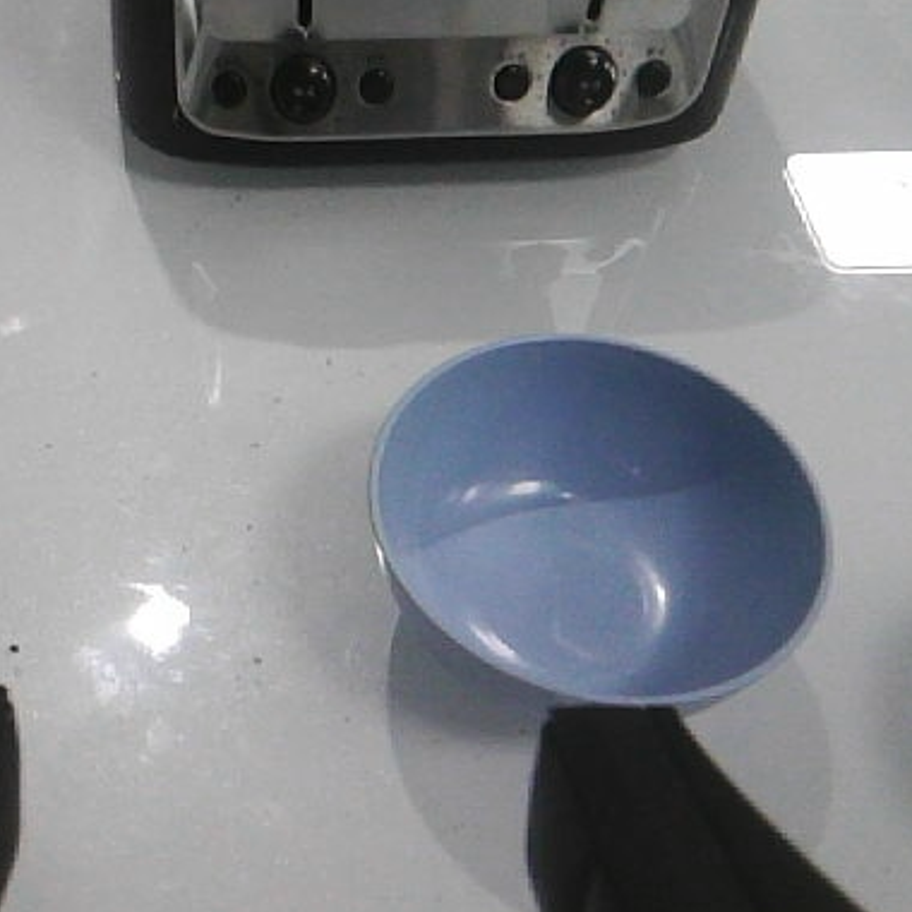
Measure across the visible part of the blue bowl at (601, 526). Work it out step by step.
Real span: about 13.1 cm
Edges: (375, 522), (824, 522)
Apparent span = 824 - 375 = 449 px
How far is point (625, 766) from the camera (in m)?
0.100
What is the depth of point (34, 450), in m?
0.426
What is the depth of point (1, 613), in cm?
38.4
